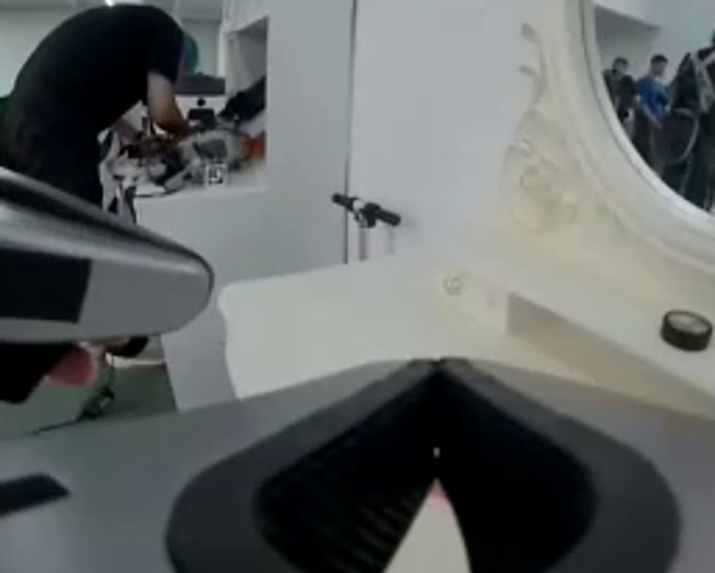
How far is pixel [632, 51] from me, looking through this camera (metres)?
0.37

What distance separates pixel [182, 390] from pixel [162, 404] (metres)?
0.16

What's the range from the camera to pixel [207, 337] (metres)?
1.30

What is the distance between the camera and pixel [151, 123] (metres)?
1.27

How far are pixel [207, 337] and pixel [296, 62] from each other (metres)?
0.84

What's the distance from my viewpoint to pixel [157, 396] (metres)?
1.47

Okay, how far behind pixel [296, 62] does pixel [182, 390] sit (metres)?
0.32

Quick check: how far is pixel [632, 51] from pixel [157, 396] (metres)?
1.63

